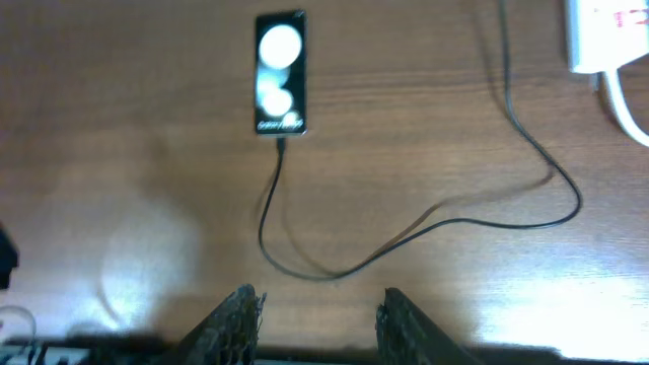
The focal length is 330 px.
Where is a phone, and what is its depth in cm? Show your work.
Pixel: (280, 29)
Opposite edges: (255, 73), (305, 73)
Size in pixels = 305 - 255 = 50 px
Real size ≈ 6.9 cm
Depth = focal length * real size / size in pixels = 330 * 6.9 / 50 = 45.5 cm
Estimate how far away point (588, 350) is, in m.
0.365
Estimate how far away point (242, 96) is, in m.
0.453
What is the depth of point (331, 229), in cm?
42.3
